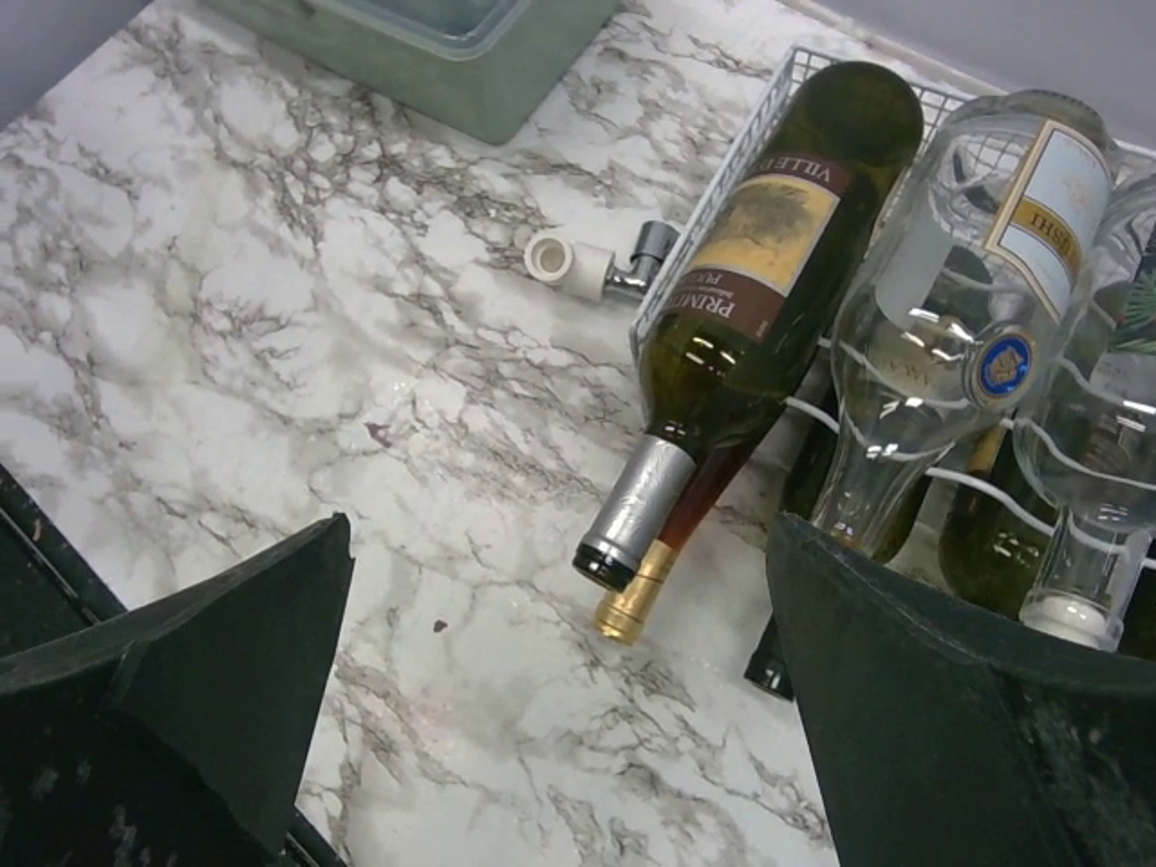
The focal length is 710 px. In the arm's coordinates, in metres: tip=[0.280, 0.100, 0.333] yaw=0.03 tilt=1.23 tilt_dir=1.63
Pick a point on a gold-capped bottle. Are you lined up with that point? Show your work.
Gold-capped bottle: at (636, 605)
Going straight down, the gripper lands at: (628, 641)
Gap right in the image ≈ 0.006 m
Gap up in the image ≈ 0.020 m
Image right, in the arm's axes = (cos(yaw), sin(yaw)) = (cos(0.03), sin(0.03)) = (1.000, 0.030)
Image up, in the arm's axes = (-sin(yaw), cos(yaw)) = (-0.030, 1.000)
Move = gap right × image right + gap up × image up = 0.006 × (1.000, 0.030) + 0.020 × (-0.030, 1.000) = (0.005, 0.020) m
Target = tip + move = (0.280, 0.100) + (0.005, 0.020) = (0.285, 0.120) m
Distance to move = √(0.005² + 0.020²) = 0.021 m
Lined up (within 0.02 m)? 0.021 ≥ 0.02, so no
